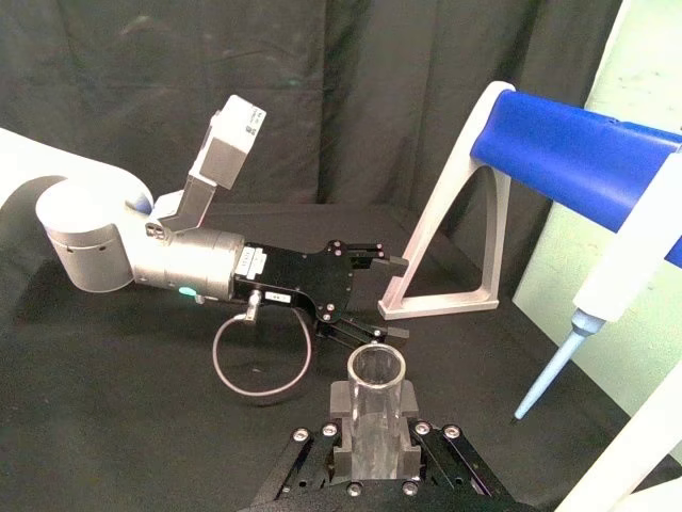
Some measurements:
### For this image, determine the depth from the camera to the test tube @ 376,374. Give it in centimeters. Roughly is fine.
14

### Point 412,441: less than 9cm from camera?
No

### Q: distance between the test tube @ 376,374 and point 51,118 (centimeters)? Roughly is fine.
76

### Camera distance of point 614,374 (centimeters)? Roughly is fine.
77

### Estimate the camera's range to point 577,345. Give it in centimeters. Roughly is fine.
28

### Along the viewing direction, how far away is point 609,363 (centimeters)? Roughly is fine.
78

